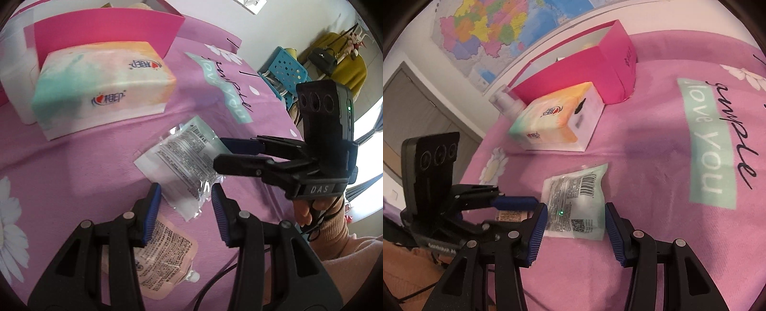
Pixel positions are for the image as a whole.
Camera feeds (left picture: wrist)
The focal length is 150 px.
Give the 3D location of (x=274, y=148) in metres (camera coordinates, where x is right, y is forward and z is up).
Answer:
(0.108, 0.158, 0.003)

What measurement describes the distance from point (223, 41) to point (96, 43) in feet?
1.478

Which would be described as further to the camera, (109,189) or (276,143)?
(276,143)

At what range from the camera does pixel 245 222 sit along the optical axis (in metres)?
0.067

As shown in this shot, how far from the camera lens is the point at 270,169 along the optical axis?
0.101m

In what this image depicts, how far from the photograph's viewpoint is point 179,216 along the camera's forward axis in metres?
0.122

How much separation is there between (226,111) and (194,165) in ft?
0.394

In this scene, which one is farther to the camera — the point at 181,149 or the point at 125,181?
the point at 181,149

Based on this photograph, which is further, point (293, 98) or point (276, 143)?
point (293, 98)

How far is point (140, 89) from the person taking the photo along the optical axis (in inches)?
4.26

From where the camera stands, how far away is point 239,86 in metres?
0.278

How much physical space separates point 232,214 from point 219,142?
9.9 centimetres

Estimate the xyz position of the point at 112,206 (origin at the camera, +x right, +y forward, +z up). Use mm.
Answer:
(-59, 102, -45)

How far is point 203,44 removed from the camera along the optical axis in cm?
32.4

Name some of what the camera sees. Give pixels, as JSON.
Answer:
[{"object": "clear packet", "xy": [182, 167]}]

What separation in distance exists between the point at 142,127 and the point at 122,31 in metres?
0.115

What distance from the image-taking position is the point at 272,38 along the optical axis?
0.448 m

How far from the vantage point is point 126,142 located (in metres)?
0.131
